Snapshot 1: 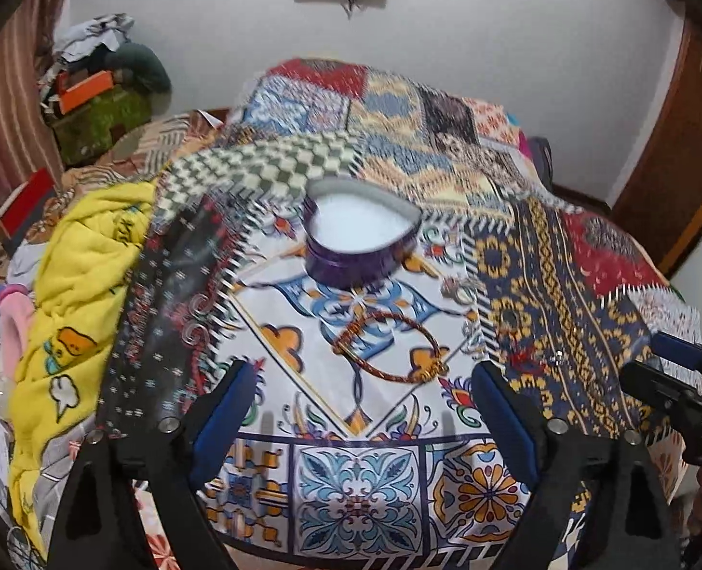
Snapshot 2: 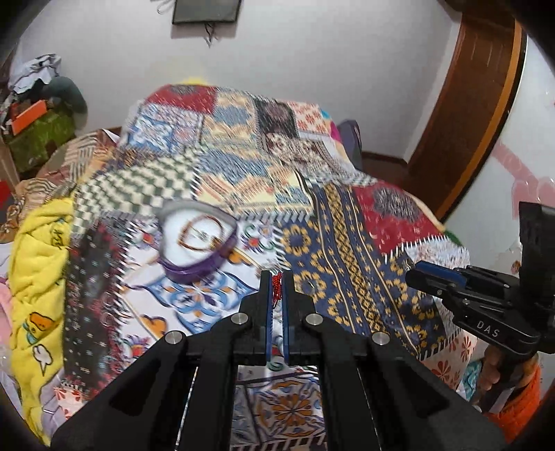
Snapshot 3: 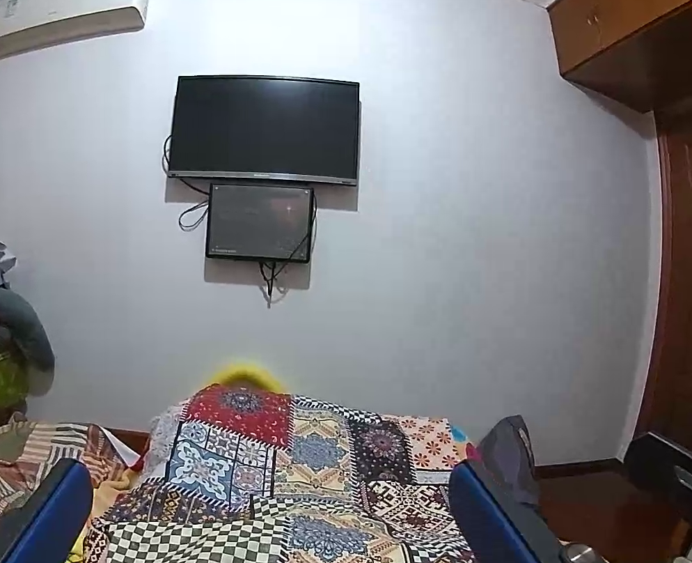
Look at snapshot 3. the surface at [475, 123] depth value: 178.5 cm
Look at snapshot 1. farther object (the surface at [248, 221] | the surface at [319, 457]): The surface at [248, 221]
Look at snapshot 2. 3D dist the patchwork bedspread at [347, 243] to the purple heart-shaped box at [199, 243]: 21.1 cm
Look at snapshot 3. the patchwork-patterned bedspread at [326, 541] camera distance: 49.7 cm
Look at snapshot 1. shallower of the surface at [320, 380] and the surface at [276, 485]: The surface at [276, 485]
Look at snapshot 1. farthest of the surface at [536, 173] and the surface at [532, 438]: The surface at [536, 173]
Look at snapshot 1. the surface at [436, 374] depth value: 17.8 cm
